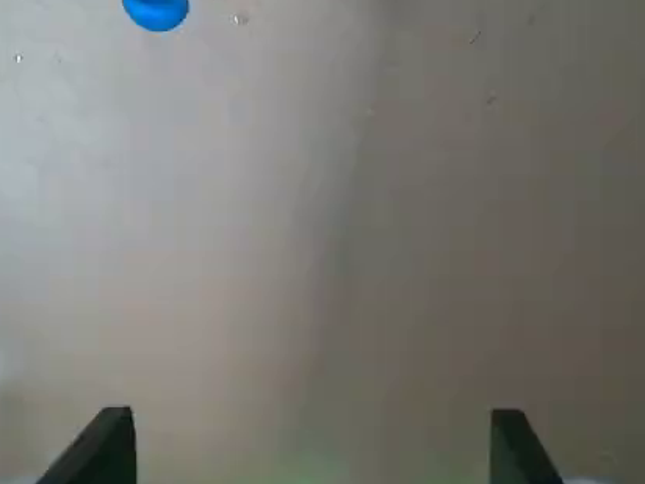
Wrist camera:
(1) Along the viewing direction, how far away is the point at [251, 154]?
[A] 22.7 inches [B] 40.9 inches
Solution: A
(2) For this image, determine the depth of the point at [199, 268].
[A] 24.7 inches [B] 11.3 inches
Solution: A
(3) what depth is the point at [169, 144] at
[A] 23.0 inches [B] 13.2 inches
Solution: A
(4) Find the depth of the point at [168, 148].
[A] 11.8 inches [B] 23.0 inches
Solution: B
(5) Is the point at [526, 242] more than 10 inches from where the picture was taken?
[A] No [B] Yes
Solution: B
